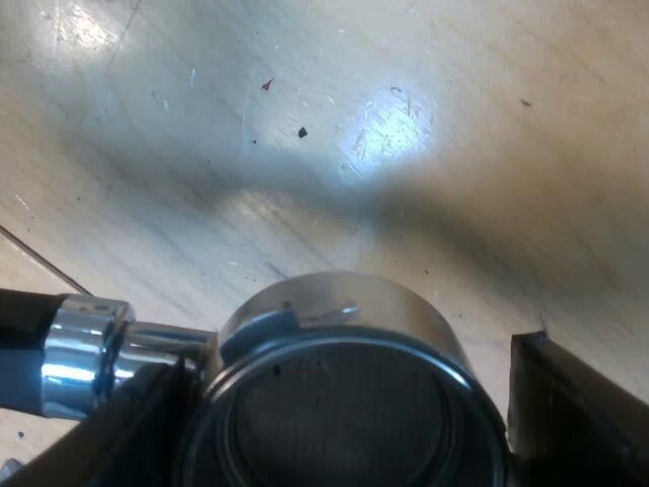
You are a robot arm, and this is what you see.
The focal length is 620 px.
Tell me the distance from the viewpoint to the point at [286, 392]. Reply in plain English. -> From the viewpoint of this photo, the point at [286, 392] is 116 millimeters away.
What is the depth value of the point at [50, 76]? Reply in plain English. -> The point at [50, 76] is at a depth of 261 millimeters.
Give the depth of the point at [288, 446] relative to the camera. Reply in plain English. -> The estimated depth of the point at [288, 446] from the camera is 122 millimeters.
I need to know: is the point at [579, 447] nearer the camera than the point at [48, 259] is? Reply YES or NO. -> YES
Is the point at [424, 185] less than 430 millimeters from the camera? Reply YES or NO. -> YES
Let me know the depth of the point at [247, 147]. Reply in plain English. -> The point at [247, 147] is at a depth of 252 millimeters.
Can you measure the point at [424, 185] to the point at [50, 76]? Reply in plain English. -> The estimated distance from the point at [50, 76] to the point at [424, 185] is 162 millimeters.
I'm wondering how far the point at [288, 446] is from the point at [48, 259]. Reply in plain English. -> The point at [48, 259] and the point at [288, 446] sit about 204 millimeters from each other.
